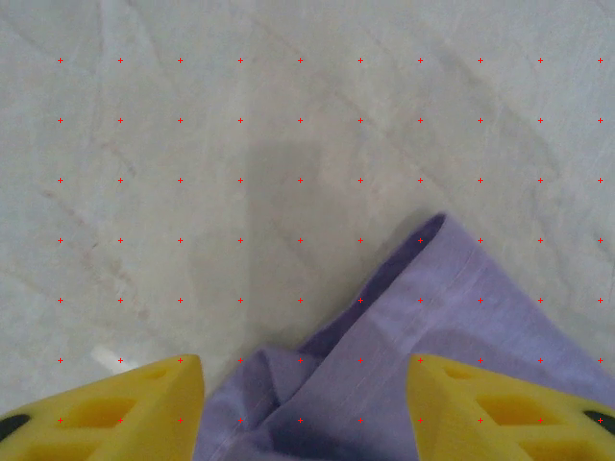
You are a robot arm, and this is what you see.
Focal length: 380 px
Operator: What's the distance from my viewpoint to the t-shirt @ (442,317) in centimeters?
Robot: 13.6
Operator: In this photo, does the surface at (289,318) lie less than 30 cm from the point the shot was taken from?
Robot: Yes.
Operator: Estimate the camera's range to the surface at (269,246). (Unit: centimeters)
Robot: 13.2
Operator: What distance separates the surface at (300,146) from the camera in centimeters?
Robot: 12.8
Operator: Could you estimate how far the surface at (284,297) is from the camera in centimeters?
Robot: 13.5
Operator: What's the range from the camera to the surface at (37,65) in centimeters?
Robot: 11.8
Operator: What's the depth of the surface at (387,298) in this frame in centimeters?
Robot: 13.3
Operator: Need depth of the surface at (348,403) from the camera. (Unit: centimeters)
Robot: 13.5
